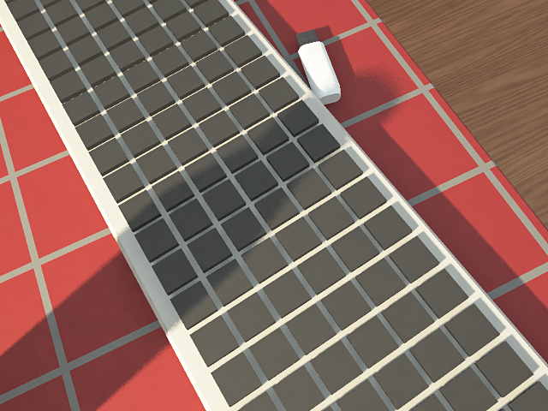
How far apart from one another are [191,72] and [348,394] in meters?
0.188

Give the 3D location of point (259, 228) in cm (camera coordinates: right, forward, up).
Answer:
(-0.7, 23.6, -1.1)

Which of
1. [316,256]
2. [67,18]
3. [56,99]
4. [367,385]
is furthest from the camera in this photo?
[67,18]

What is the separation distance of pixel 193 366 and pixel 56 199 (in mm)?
125

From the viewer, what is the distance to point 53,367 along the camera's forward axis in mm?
233

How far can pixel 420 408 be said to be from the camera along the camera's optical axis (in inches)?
7.79

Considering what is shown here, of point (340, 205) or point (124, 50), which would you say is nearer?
point (340, 205)

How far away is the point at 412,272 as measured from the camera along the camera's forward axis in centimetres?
22.1

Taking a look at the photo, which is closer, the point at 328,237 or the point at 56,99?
the point at 328,237

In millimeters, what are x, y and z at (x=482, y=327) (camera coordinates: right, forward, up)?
(88, 209, -52)

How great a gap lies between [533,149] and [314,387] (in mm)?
979

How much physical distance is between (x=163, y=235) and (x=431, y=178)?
0.462 feet

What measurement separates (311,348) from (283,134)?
0.358 feet

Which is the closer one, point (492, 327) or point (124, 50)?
point (492, 327)

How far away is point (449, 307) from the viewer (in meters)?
0.214

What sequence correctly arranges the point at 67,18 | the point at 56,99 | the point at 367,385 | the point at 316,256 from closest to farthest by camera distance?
the point at 367,385 → the point at 316,256 → the point at 56,99 → the point at 67,18

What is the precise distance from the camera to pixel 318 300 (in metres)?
0.222

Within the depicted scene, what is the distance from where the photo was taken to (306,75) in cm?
29.3

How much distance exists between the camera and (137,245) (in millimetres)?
240

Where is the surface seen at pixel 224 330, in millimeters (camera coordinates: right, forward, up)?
(-22, 217, -55)

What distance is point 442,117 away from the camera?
0.274m

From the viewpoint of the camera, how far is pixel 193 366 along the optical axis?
0.214 meters

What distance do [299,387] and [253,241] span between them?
69 millimetres
